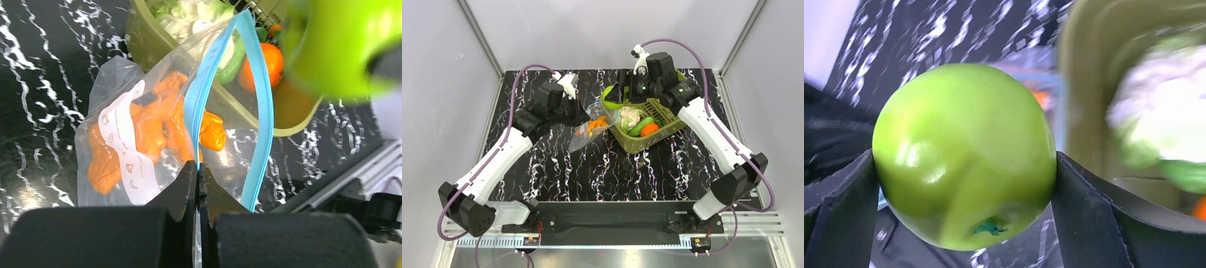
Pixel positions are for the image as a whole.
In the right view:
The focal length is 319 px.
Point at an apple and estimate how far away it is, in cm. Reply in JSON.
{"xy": [964, 153], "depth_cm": 10.9}
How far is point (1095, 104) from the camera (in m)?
0.337
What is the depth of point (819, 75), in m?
0.734
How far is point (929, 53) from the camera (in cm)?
56.7
